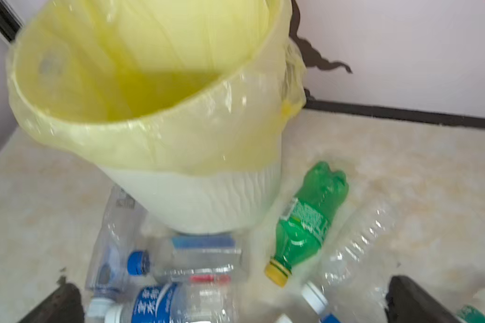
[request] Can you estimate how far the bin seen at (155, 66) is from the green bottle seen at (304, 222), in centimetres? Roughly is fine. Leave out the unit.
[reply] 30
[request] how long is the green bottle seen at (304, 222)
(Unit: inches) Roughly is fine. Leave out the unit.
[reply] 6
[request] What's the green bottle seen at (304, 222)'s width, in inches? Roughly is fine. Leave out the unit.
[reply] 2
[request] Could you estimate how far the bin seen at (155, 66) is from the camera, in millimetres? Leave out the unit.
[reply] 481
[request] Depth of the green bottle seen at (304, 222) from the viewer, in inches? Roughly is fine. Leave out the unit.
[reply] 16
